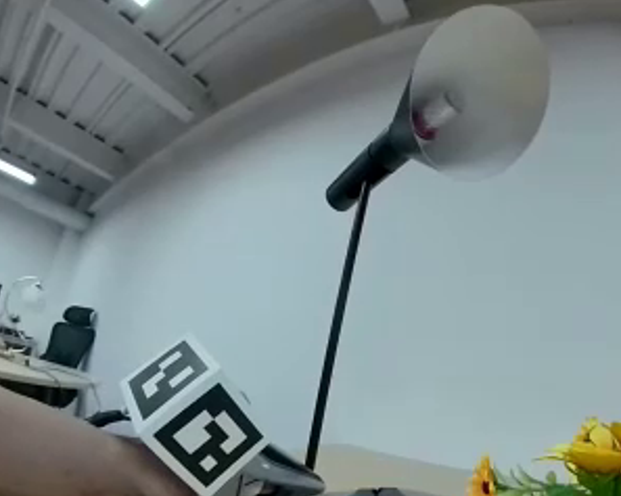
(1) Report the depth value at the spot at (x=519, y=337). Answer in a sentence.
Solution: From the lens, the spot at (x=519, y=337) is about 26.8 inches away.
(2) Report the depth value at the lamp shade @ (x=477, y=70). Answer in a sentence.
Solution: From the lens, the lamp shade @ (x=477, y=70) is about 9.5 inches away.
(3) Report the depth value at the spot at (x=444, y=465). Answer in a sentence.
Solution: From the lens, the spot at (x=444, y=465) is about 23.8 inches away.
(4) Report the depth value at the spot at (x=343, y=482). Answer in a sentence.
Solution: From the lens, the spot at (x=343, y=482) is about 17.2 inches away.
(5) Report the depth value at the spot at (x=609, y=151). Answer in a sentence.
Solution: From the lens, the spot at (x=609, y=151) is about 30.1 inches away.
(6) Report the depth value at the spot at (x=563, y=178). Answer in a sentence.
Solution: From the lens, the spot at (x=563, y=178) is about 32.0 inches away.
